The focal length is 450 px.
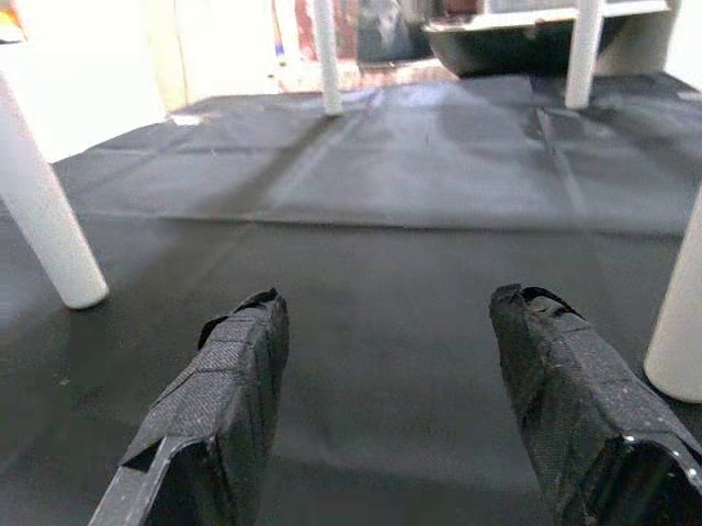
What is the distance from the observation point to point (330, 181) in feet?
1.42

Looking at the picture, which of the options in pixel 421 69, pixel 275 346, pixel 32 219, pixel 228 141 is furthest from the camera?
pixel 421 69

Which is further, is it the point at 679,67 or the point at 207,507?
the point at 679,67

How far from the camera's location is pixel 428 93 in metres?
0.73

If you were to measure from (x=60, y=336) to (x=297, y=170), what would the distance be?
0.28 m

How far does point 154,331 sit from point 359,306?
0.384 ft

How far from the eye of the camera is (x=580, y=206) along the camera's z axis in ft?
1.09

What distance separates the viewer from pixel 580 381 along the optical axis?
2.63 inches

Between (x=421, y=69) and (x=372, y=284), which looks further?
(x=421, y=69)

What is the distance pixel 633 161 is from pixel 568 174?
2.61 inches

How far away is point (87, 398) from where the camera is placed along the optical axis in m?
0.21

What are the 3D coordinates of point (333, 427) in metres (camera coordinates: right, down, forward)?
(-0.007, 0.070, 0.182)

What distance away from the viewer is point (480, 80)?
77.9 cm

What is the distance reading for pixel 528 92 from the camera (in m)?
0.66

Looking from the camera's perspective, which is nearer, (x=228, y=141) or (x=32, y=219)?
(x=32, y=219)

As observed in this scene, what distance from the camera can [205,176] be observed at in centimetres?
48.5

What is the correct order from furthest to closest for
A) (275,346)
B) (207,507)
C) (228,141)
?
1. (228,141)
2. (275,346)
3. (207,507)

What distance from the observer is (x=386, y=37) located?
1214 millimetres

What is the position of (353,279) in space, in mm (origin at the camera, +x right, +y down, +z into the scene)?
(2, 13, 276)

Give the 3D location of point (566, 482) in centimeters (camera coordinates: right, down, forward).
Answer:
(3.4, 3.5, 6.9)

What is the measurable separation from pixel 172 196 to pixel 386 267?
0.27m

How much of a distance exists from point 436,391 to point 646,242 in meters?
0.18

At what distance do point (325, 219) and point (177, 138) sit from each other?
1.338 feet
